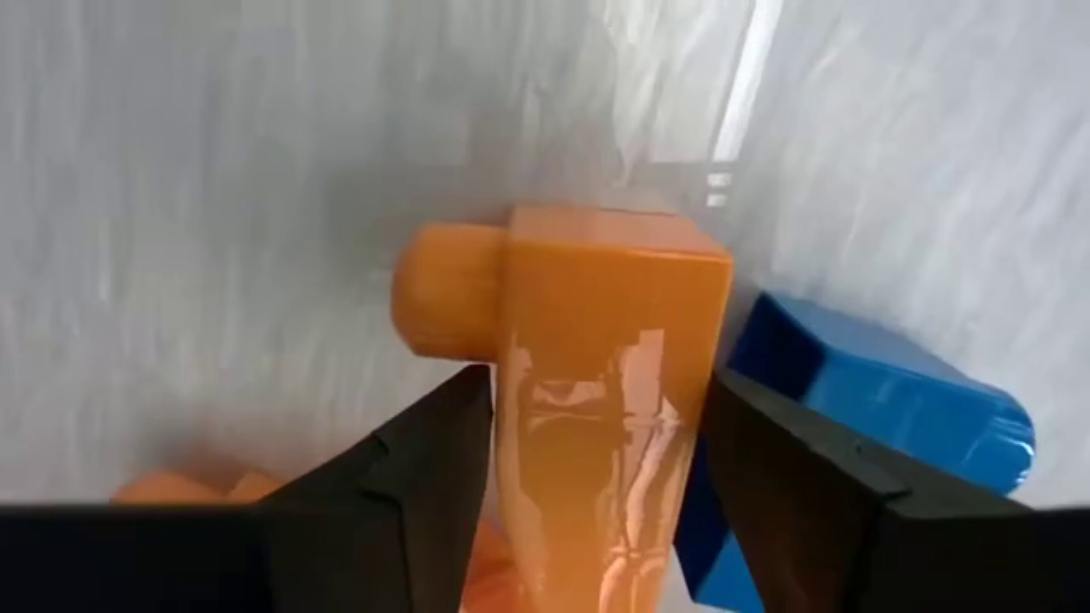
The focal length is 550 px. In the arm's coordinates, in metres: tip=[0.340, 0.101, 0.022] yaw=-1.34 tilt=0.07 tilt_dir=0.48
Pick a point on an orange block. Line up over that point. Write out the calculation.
Orange block: pixel (605, 392)
Spot straight below the gripper: (594, 399)
Offset right in the picture ≈ 0.001 m
Offset up in the picture ≈ 0.007 m
Picture right, in the arm's axes = (cos(yaw), sin(yaw)) = (cos(-1.34), sin(-1.34)) = (0.229, -0.973)
Picture up, in the arm's axes = (-sin(yaw), cos(yaw)) = (0.973, 0.229)
Move = offset right × picture right + offset up × picture up = 0.001 × (0.229, -0.973) + 0.007 × (0.973, 0.229) = (0.007, 0.001) m
Target = tip + move = (0.340, 0.101) + (0.007, 0.001) = (0.347, 0.102) m
Distance to move = √(0.007² + 0.001²) = 0.007 m
Already lined up (within 0.02 m)? 0.007 < 0.02, so yes
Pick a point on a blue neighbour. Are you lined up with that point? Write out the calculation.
Blue neighbour: pixel (869, 409)
Spot straight below the gripper: (594, 399)
Offset right in the picture ≈ 0.050 m
Offset up in the picture ≈ 0.000 m
Picture right, in the arm's axes = (cos(yaw), sin(yaw)) = (cos(-1.34), sin(-1.34)) = (0.229, -0.973)
Picture up, in the arm's axes = (-sin(yaw), cos(yaw)) = (0.973, 0.229)
Move = offset right × picture right + offset up × picture up = 0.050 × (0.229, -0.973) + 0.000 × (0.973, 0.229) = (0.011, -0.049) m
Target = tip + move = (0.340, 0.101) + (0.011, -0.049) = (0.351, 0.052) m
Distance to move = √(0.011² + (-0.049)²) = 0.050 m
Lined up (within 0.02 m)? 0.050 ≥ 0.02, so no
